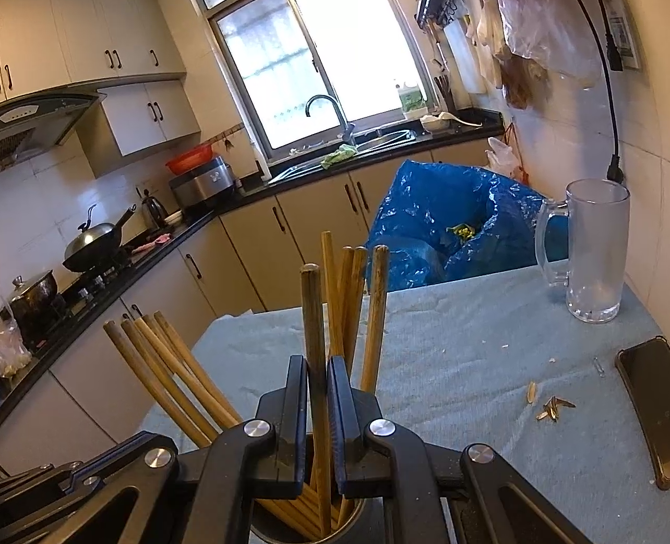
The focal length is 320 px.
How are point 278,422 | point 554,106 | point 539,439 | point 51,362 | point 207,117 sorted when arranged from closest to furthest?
point 278,422 < point 539,439 < point 554,106 < point 51,362 < point 207,117

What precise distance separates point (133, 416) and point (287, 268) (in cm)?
105.5

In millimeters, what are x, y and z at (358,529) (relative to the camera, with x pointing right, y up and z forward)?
(18, -155, 148)

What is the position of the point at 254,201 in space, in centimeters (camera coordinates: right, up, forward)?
(-39.0, 34.6, 150.4)

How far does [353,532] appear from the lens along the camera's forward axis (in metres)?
0.14

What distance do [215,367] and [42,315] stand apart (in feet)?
3.08

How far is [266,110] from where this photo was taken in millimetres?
1909

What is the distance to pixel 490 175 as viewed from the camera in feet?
2.11

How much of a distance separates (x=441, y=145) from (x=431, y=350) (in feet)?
3.55

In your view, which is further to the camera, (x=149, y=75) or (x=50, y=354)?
(x=149, y=75)

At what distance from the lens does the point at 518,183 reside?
1.987ft

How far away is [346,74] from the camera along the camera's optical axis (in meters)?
1.67

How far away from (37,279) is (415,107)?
2.01 metres

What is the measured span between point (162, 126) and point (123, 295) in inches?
45.21

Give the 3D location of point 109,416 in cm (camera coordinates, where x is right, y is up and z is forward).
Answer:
(-74.9, -48.4, 79.5)

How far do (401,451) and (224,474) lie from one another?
0.140ft

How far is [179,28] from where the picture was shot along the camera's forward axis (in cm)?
151.4

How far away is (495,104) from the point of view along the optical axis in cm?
108.4

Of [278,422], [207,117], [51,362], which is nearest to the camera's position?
[278,422]

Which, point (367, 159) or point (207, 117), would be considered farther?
point (207, 117)

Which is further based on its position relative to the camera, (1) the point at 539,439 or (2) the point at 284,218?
(2) the point at 284,218

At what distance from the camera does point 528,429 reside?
0.738 ft

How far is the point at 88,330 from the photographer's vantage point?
2.652 ft
